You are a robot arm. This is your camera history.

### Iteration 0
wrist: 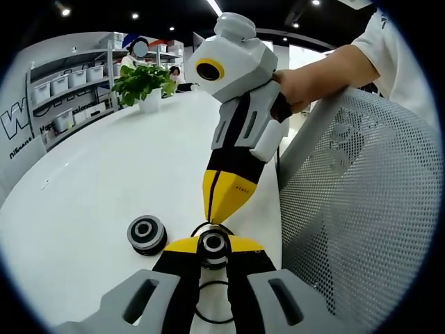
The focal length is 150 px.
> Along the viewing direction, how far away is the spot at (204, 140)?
34.9 centimeters

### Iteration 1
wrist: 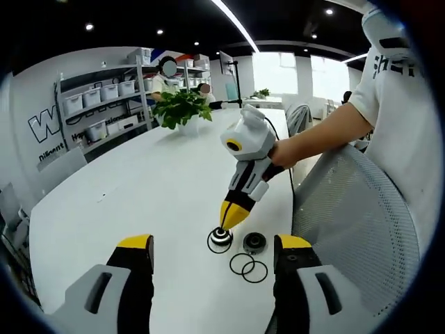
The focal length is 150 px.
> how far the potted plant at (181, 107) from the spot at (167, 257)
78.5 centimeters
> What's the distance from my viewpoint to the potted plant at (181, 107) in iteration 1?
79.5 centimeters
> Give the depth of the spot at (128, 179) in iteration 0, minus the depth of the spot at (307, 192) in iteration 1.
-9.2 centimeters
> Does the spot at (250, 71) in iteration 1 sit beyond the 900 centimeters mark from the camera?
No
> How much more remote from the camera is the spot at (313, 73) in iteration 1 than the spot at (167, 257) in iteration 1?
356.8 centimeters
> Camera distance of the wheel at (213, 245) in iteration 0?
12.2 centimeters
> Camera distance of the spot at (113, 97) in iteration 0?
178.0 centimeters
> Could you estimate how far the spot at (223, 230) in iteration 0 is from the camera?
13.8 centimeters
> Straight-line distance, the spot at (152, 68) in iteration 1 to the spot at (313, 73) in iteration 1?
536.2 centimeters
